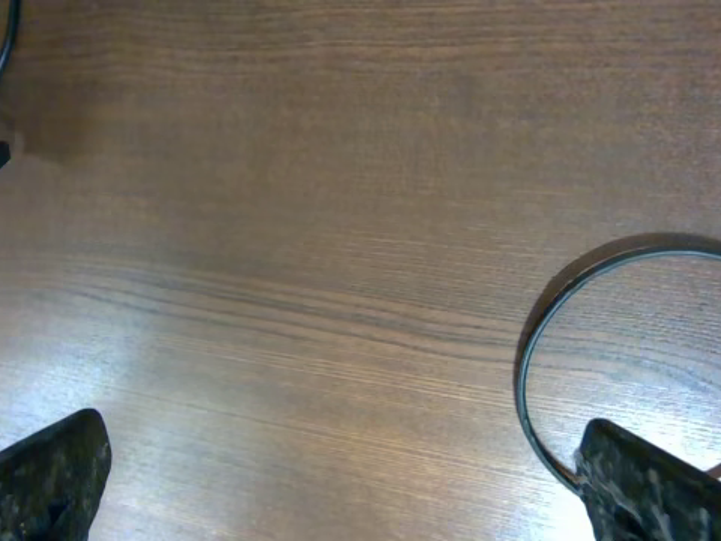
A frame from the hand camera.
depth at the spot at pixel (374, 226) - 30.4 centimeters
depth at the spot at pixel (218, 280) - 33.8 centimeters
depth at the spot at pixel (353, 131) - 29.7 centimeters
depth at the spot at pixel (675, 493) - 7.1 centimeters
depth at the spot at pixel (631, 401) - 28.6 centimeters
depth at the spot at pixel (419, 370) - 31.4 centimeters
the spot at pixel (238, 299) depth (from camera) - 33.7 centimeters
